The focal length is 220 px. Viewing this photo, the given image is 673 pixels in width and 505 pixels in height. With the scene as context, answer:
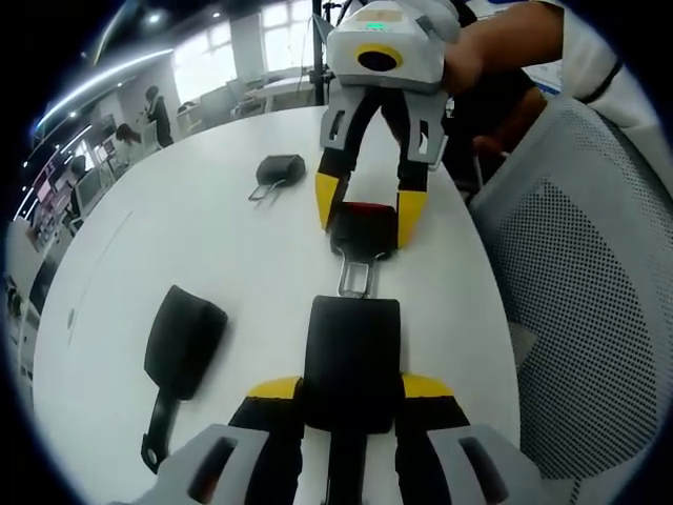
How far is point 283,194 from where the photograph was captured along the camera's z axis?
0.761 ft

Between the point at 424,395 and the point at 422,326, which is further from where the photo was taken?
the point at 422,326

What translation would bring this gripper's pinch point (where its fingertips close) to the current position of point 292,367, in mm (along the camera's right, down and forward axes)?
(-37, 3, 10)

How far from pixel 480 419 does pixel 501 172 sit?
224 mm

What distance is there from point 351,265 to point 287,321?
0.06 meters

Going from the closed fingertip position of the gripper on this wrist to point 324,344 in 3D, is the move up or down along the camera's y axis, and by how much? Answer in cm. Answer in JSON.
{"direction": "up", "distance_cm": 2.2}

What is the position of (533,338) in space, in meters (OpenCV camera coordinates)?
(0.157, 0.059, 0.132)

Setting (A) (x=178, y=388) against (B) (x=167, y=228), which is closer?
(A) (x=178, y=388)

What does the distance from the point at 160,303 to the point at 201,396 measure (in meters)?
0.10

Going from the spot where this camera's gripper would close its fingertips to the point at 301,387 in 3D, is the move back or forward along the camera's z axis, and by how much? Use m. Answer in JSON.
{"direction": "back", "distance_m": 0.023}

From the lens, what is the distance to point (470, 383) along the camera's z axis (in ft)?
0.37

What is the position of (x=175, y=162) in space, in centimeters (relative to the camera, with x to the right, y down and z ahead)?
(-41.5, -25.4, 37.5)

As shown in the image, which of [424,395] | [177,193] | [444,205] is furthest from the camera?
[177,193]

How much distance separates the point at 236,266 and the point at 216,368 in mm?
87

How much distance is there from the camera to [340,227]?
16.8 cm

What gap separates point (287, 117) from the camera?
45.6cm

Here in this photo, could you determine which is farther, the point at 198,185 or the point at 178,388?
the point at 198,185

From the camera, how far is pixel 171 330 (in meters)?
0.11

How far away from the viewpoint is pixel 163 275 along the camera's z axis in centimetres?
17.2

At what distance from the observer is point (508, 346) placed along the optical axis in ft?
0.41

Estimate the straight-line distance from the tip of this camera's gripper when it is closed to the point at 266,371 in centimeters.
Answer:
5.6

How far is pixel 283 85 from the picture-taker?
4.567 ft

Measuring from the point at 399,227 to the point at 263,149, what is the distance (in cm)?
29.3

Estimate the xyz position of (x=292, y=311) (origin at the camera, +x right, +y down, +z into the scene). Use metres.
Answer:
(-0.038, 0.030, 0.149)

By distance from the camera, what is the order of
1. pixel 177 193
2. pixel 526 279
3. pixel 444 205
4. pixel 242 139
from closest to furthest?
pixel 526 279 < pixel 444 205 < pixel 177 193 < pixel 242 139

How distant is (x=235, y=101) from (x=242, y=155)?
7.876 feet

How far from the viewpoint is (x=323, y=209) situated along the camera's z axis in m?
0.18
